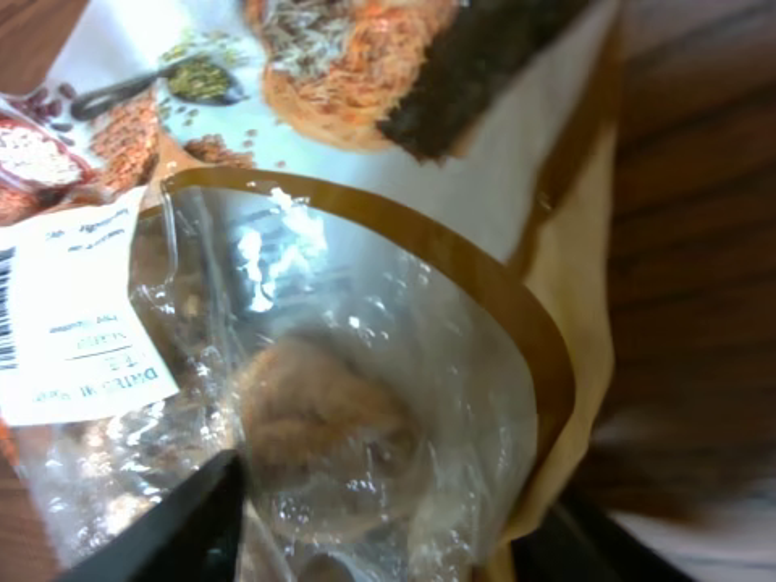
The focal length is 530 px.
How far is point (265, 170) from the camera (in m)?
0.083
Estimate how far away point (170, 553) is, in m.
0.063
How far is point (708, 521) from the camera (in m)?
0.086
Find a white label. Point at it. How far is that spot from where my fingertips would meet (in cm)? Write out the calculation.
Where the fingertips would meet: at (375, 481), depth ≈ 9.5 cm
White label: at (70, 356), depth ≈ 10.4 cm
Ahead = object depth − fingertip depth = 10.4 − 9.5 = 0.9 cm
Right of the fingertips ≈ -6.1 cm
Down from the fingertips ≈ -2.1 cm
Total distance = √(ahead² + right² + down²) = √(0.9² + (-6.1)² + (-2.1)²) = 6.5 cm
